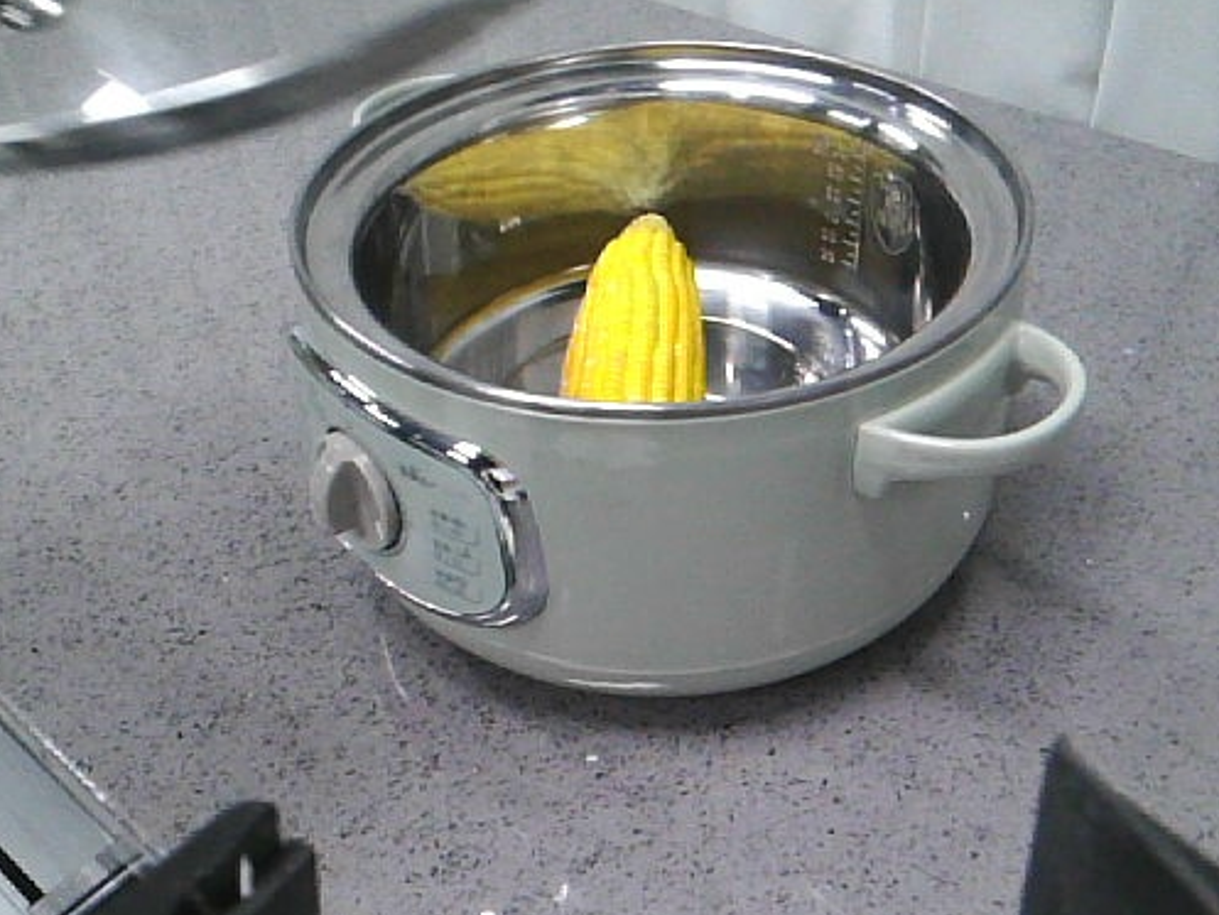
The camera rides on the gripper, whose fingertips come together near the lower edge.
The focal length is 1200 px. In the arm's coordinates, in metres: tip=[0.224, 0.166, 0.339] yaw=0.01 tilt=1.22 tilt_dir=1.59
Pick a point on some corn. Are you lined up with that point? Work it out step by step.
Corn: pixel (634, 352)
Where the gripper would land if lowered straight down: below the picture
Gap right in the picture ≈ -0.009 m
Gap up in the picture ≈ 0.291 m
Picture right, in the arm's axes = (cos(yaw), sin(yaw)) = (cos(0.01), sin(0.01)) = (1.000, 0.010)
Picture up, in the arm's axes = (-sin(yaw), cos(yaw)) = (-0.010, 1.000)
Move = gap right × picture right + gap up × picture up = -0.009 × (1.000, 0.010) + 0.291 × (-0.010, 1.000) = (-0.012, 0.291) m
Goal = tip + move = (0.224, 0.166) + (-0.012, 0.291) = (0.212, 0.457) m
Distance to move = √((-0.012)² + 0.291²) = 0.291 m
Lined up (within 0.02 m)? 0.291 ≥ 0.02, so no
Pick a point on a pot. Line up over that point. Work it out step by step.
Pot: pixel (722, 543)
Where the gripper would land if lowered straight down: below the picture
Gap right in the picture ≈ 0.016 m
Gap up in the picture ≈ 0.194 m
Picture right, in the arm's axes = (cos(yaw), sin(yaw)) = (cos(0.01), sin(0.01)) = (1.000, 0.010)
Picture up, in the arm's axes = (-sin(yaw), cos(yaw)) = (-0.010, 1.000)
Move = gap right × picture right + gap up × picture up = 0.016 × (1.000, 0.010) + 0.194 × (-0.010, 1.000) = (0.014, 0.194) m
Goal = tip + move = (0.224, 0.166) + (0.014, 0.194) = (0.238, 0.360) m
Distance to move = √(0.014² + 0.194²) = 0.195 m
Already lined up (within 0.02 m)? 0.195 ≥ 0.02, so no
